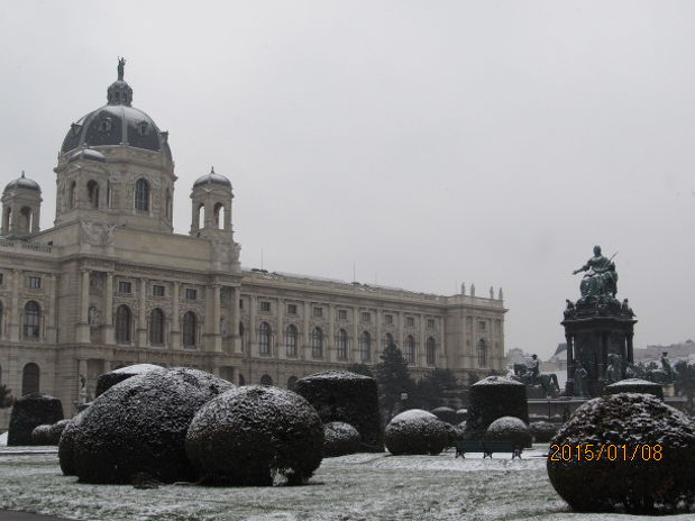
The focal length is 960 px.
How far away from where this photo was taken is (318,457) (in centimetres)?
1643

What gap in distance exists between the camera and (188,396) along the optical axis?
17.1 metres

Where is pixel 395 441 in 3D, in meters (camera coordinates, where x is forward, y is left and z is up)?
(26.77, -1.34, -5.03)

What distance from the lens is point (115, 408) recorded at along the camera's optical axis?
651 inches

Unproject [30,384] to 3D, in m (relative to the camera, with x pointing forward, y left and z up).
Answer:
(72.87, 23.94, -9.38)

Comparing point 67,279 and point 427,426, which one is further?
point 67,279

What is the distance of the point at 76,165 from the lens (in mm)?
76807

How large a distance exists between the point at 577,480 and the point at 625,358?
26562 millimetres

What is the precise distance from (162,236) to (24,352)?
14.7 m

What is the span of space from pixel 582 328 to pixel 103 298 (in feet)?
154

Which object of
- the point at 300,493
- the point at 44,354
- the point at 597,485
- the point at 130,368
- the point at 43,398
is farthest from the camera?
the point at 44,354

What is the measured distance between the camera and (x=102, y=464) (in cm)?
1635

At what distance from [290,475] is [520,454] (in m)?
9.65

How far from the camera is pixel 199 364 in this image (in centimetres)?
7920

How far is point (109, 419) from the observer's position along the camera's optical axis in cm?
1649

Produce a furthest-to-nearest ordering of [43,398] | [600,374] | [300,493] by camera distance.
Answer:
[43,398] → [600,374] → [300,493]

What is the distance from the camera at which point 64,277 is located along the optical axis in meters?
75.2

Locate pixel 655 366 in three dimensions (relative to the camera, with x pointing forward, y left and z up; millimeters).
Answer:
(40009, -12758, -4400)

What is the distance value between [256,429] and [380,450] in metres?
12.6

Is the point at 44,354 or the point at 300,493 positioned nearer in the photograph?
the point at 300,493

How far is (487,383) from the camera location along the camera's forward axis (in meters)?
30.7

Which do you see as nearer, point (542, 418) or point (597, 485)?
point (597, 485)

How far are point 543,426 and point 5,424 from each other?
1941 inches
